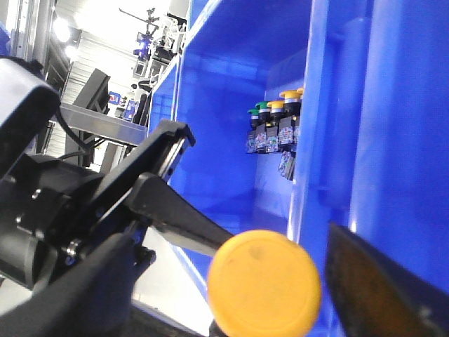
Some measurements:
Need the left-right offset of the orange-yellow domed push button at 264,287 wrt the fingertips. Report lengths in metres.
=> right 0.009 meters
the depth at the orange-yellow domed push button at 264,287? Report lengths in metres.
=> 0.098 meters
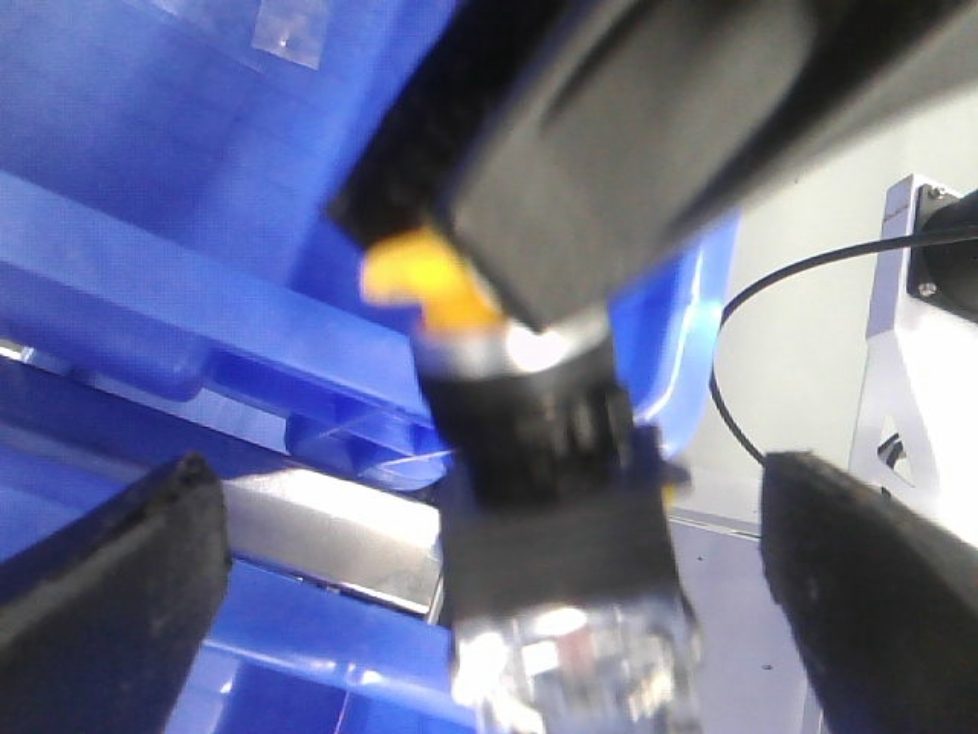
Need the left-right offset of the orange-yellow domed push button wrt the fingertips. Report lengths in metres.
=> left 0.011 meters
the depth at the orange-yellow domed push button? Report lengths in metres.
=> 0.108 meters
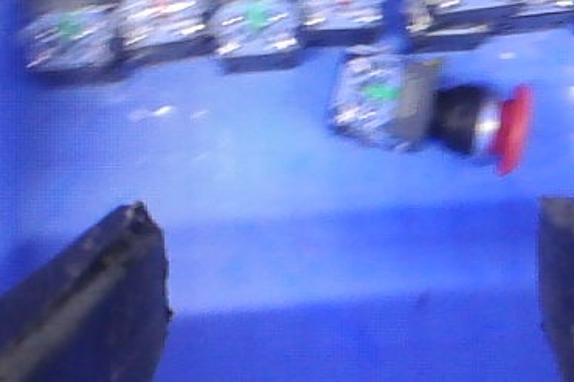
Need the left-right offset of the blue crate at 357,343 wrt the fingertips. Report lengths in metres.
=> right 0.006 meters
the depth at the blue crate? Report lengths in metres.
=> 0.296 meters
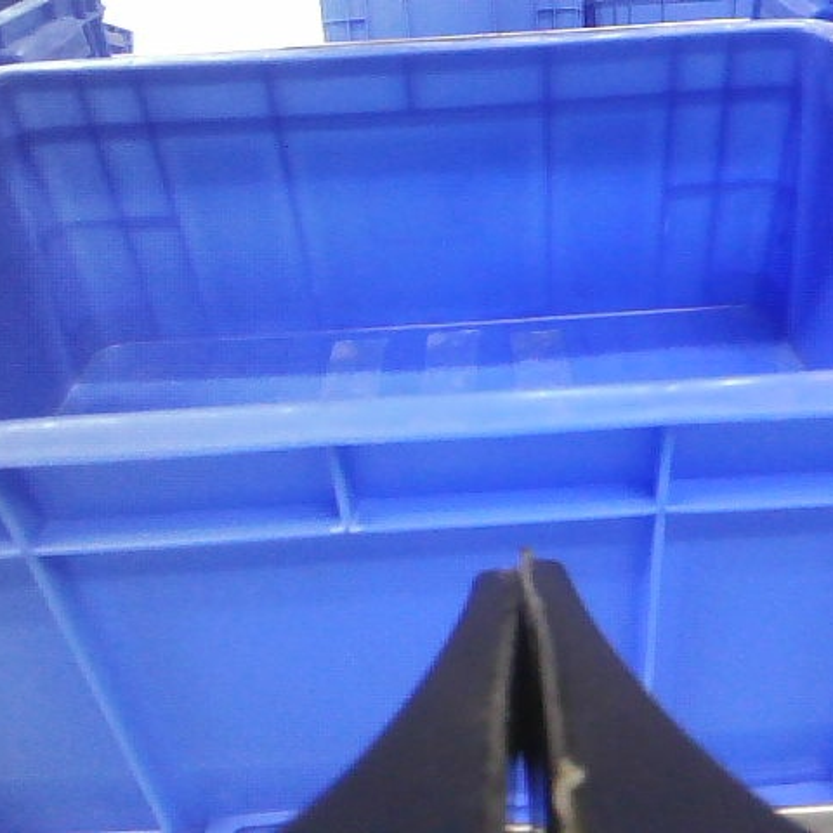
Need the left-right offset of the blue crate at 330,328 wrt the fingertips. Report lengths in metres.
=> left 0.099 meters
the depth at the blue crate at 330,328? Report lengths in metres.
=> 0.471 meters
